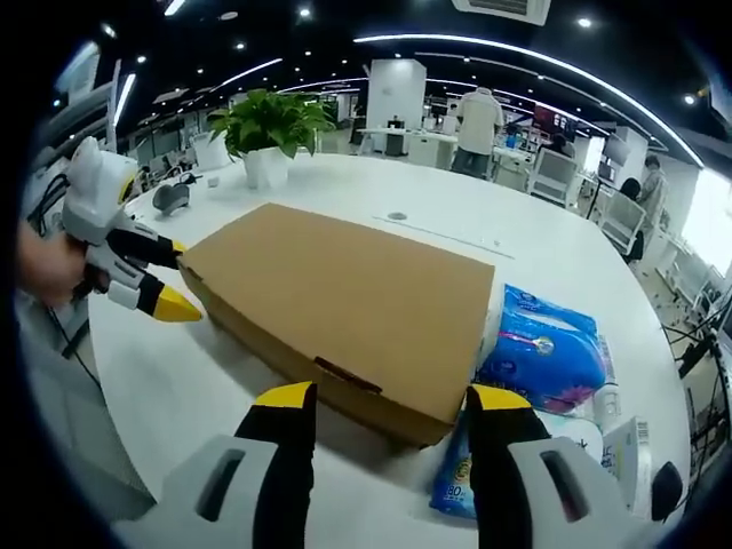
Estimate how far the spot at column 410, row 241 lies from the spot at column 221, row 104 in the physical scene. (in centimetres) That's roughly 811.8 centimetres.
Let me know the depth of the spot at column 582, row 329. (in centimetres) Roughly 18.7 centimetres from the viewpoint.
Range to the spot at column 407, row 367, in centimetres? Roughly 11.8 centimetres from the viewpoint.
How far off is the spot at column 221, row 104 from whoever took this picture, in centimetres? About 434.5 centimetres.
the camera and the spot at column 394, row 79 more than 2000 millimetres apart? yes
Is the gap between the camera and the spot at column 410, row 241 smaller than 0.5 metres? yes
